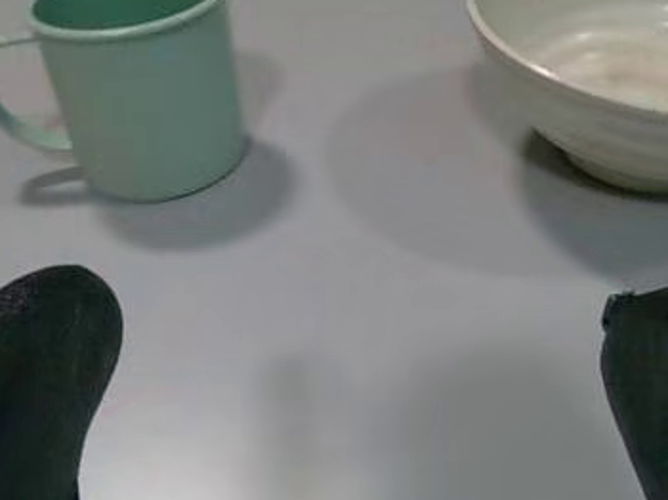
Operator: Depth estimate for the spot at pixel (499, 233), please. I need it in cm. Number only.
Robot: 29.9
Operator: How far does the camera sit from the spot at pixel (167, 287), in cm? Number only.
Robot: 28.6
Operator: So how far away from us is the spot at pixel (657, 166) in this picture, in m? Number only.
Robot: 0.274
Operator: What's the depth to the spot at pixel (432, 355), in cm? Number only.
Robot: 25.5
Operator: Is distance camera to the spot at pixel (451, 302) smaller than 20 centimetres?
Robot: no
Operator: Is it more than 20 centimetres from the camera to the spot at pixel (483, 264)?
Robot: yes
